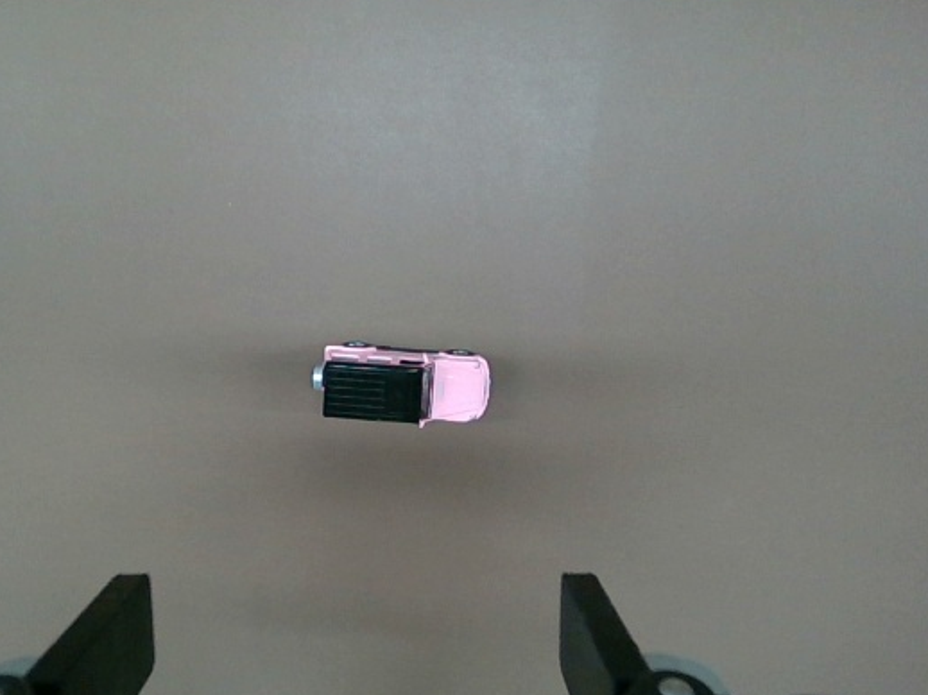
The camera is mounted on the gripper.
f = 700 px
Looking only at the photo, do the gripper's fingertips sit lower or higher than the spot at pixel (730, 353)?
Lower.
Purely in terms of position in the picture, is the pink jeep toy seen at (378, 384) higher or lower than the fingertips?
Higher.
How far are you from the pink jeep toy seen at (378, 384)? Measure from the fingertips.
330 mm.
